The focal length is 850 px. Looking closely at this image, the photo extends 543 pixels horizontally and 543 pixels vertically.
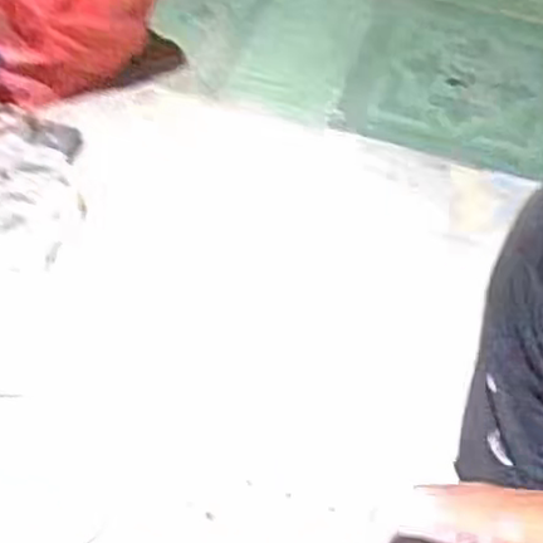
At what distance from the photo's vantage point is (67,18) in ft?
4.145

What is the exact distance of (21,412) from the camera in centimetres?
105.6

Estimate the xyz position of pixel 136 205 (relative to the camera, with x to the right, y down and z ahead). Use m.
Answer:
(-0.194, -0.091, 1.260)

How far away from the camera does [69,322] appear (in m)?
1.136

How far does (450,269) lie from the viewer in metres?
1.238

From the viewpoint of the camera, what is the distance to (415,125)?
1.362 m

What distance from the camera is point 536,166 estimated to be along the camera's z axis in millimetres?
1328

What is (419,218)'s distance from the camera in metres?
1.264

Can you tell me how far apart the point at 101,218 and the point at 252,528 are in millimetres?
786

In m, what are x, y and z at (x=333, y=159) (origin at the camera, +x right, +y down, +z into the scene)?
(0.094, -0.163, 1.290)

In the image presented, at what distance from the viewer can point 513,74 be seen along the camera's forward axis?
1.414 meters

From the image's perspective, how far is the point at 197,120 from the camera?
1.343m

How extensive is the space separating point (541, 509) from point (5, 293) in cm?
83.9

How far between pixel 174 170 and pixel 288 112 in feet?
0.745

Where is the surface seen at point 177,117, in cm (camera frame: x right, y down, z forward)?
(-14.1, -23.0, 134.2)
